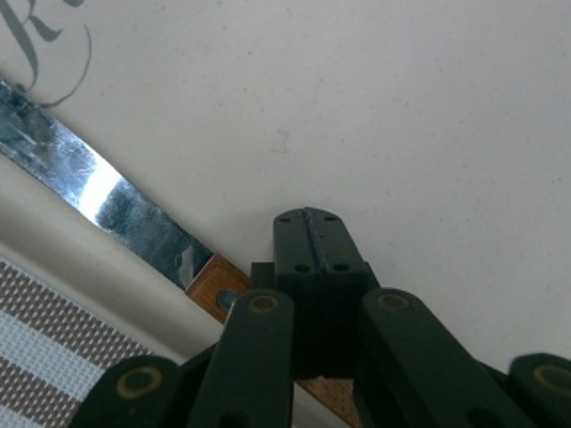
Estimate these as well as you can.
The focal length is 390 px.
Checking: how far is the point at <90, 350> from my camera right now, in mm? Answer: Looks like 109 mm.
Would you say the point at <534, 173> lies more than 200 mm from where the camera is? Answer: no
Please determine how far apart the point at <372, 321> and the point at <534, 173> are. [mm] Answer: Roughly 88 mm.
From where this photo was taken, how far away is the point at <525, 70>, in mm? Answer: It's 119 mm away.
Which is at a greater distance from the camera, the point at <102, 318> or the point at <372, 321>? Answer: My answer is the point at <102, 318>.
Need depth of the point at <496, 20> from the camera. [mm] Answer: The depth is 116 mm.
